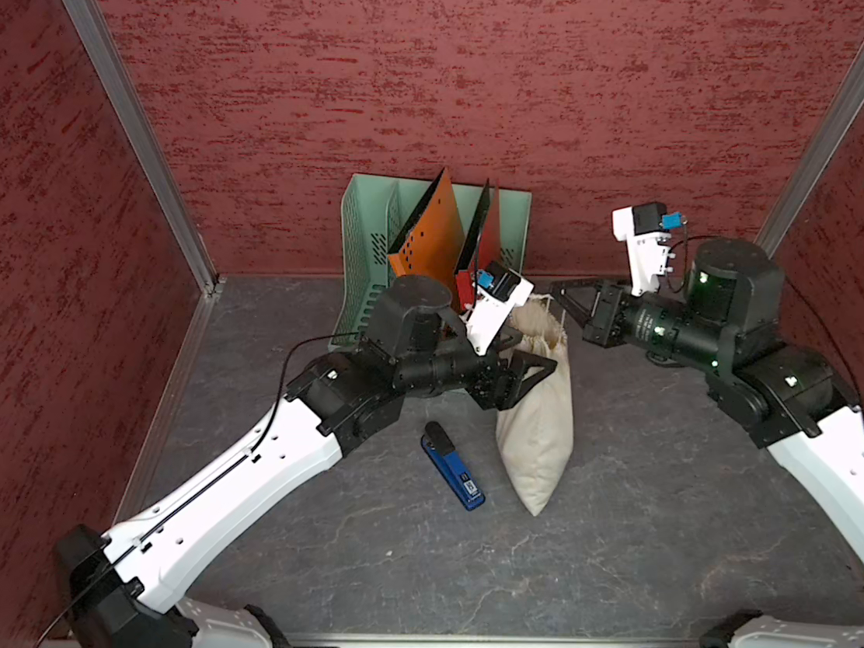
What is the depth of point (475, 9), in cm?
83.6
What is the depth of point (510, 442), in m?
0.832
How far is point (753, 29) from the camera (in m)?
0.864
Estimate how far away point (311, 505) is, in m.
0.912
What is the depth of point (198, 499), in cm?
43.5
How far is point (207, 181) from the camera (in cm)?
107.3
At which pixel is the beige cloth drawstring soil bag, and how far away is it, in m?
(535, 430), 0.806 m
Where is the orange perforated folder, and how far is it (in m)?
(436, 238), 0.956 m
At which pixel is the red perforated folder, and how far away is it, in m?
(482, 249), 0.837 m
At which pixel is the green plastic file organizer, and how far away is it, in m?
(375, 210), 1.052 m
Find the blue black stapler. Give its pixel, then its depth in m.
(450, 464), 0.913 m
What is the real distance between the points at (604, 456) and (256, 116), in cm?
84.2
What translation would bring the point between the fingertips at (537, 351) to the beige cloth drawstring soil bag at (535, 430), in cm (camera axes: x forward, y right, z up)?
14.0, 1.9, -11.7
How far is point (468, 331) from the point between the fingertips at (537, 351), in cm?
10.1
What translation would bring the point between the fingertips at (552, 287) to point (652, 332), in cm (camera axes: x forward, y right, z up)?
-9.6, 7.9, -5.1
